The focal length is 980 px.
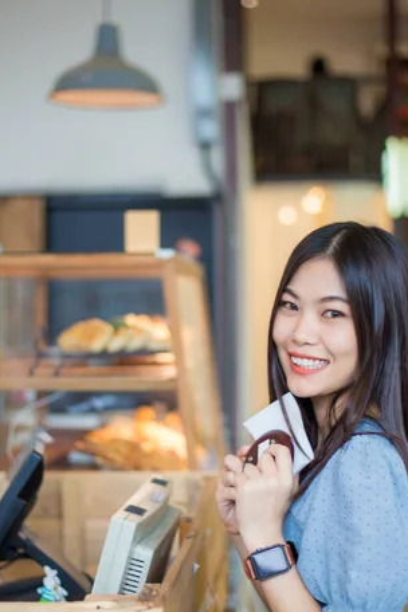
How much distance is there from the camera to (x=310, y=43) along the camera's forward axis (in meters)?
13.9

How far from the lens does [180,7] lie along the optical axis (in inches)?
202

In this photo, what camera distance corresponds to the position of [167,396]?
325 cm

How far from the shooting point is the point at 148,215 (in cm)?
517

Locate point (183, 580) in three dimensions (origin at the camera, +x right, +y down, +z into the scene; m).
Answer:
(-0.04, 0.46, 1.65)

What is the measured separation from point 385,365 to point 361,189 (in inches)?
415

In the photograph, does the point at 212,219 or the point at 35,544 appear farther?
the point at 212,219

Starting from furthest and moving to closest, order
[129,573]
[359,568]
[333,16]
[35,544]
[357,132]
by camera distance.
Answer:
[333,16] > [357,132] > [35,544] > [129,573] > [359,568]

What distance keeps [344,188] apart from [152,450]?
29.6ft

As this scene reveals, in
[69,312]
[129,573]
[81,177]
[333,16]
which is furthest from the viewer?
[333,16]

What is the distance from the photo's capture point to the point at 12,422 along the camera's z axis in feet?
12.1

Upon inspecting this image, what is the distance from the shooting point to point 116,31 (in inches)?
167

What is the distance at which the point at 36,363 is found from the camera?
3182mm

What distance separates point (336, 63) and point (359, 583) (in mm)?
13454

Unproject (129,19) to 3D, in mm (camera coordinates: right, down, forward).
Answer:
(-384, -1479, 5125)

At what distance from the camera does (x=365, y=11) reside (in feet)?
45.0

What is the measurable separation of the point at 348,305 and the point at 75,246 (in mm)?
3975

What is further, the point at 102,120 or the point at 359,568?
the point at 102,120

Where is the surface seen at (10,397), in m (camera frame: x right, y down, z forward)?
(-0.74, 0.35, 3.79)

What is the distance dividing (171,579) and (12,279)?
2088mm

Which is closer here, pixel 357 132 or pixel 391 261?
pixel 391 261

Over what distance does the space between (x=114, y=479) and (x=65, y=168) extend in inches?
112

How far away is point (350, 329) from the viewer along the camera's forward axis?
4.61ft
